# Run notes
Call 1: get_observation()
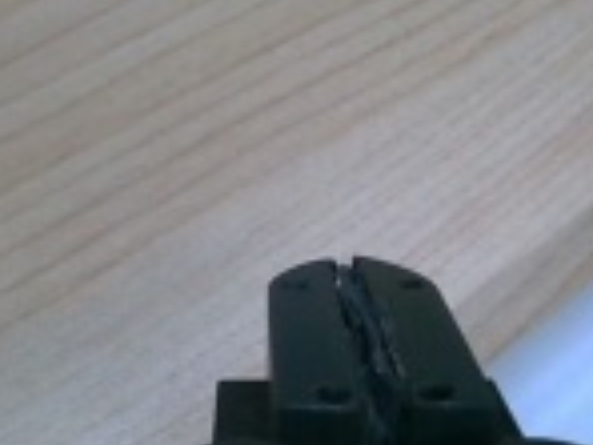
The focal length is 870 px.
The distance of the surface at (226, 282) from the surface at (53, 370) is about 3 cm.
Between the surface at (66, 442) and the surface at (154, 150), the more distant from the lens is the surface at (154, 150).
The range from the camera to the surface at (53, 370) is 13 cm.
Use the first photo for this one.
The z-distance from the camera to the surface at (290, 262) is 14 cm.
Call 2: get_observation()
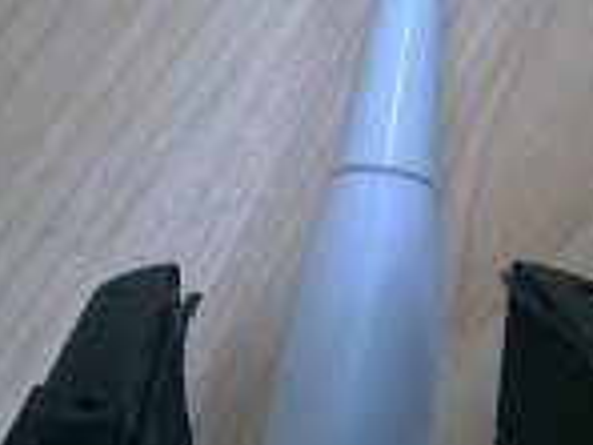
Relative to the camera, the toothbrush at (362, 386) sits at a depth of 12 cm.
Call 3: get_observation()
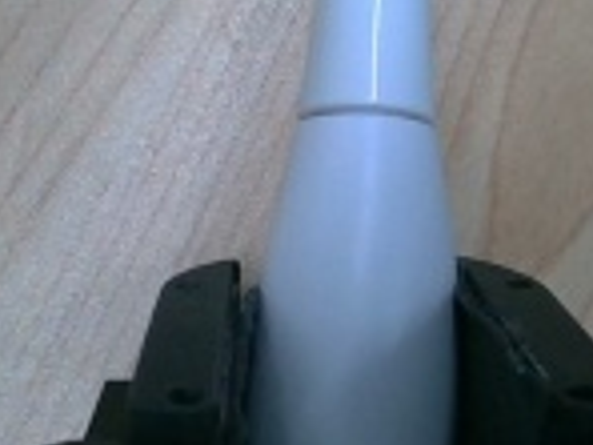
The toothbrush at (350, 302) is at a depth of 9 cm.
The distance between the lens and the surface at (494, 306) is 8 cm.
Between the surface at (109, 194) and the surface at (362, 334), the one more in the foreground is the surface at (362, 334).
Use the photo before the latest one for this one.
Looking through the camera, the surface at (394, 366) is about 12 cm away.
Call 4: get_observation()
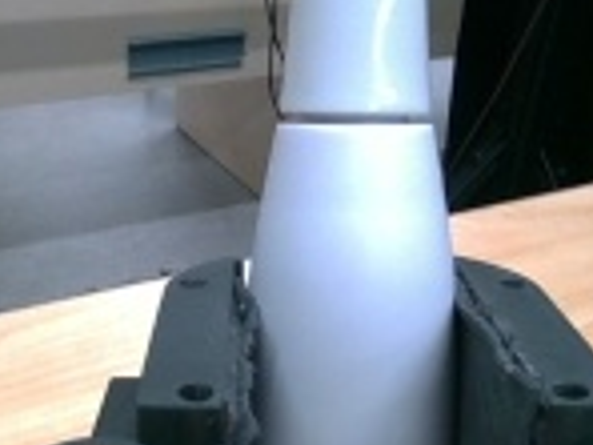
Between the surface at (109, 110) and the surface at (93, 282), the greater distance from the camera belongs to the surface at (109, 110).
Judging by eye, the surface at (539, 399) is 8 cm from the camera.
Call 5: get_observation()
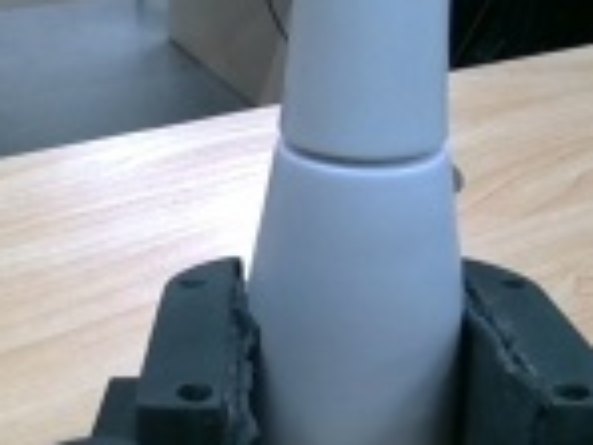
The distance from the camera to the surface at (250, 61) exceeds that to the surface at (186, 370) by 173 cm.
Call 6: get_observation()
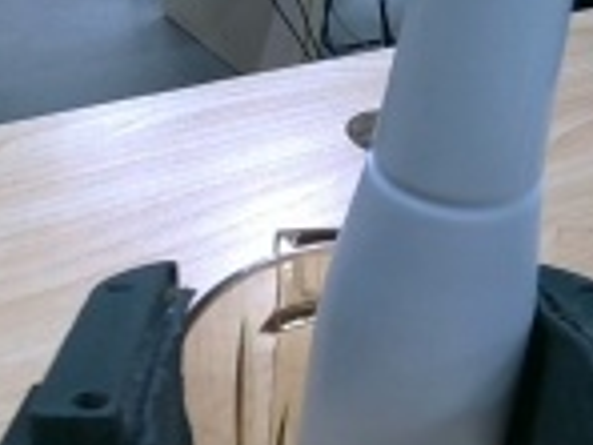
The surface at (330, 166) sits 39 cm from the camera.
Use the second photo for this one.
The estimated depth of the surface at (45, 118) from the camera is 15 cm.
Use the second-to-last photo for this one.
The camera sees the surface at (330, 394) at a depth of 9 cm.
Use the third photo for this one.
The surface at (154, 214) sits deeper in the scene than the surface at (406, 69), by 2 cm.
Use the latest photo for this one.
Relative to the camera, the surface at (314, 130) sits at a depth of 41 cm.
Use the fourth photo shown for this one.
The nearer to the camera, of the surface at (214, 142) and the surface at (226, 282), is the surface at (226, 282).
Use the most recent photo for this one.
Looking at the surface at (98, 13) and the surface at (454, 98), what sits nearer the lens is the surface at (454, 98).
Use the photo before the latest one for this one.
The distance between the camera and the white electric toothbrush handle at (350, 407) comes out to 9 cm.
